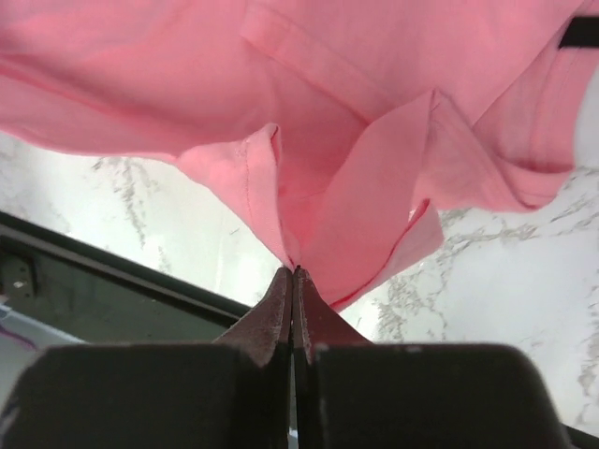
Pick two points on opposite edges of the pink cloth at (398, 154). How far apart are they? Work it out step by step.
Real size ≈ 35.8 cm
Endpoints: (85, 154), (571, 154)
Size in the image = 571 - 85 = 486 px
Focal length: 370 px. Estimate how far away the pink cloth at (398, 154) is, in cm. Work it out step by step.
Distance = focal length · real size / size in the image = 370 · 35.8 / 486 = 27.3 cm
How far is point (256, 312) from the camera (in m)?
0.10
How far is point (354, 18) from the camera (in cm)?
23.0
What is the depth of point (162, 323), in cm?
41.2
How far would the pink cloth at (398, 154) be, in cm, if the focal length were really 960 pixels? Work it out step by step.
Distance = focal length · real size / size in the image = 960 · 35.8 / 486 = 70.7 cm
